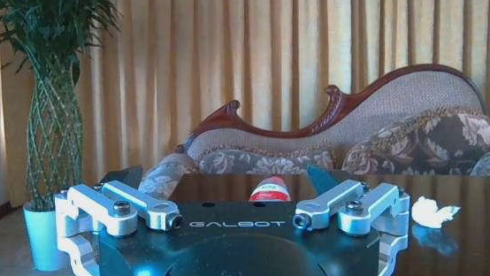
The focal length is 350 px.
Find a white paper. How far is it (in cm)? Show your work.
Position in the image: (435, 211)
Edge pixels: (430, 227), (437, 204)
Size in pixels = √((437 - 430)² + (227 - 204)²) = 24 px
Real size ≈ 3.8 cm
Depth = focal length × real size / size in pixels = 350 × 3.8 / 24 = 55.4 cm
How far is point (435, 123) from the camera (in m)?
1.67
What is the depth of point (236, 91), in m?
2.57
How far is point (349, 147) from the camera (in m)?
1.86
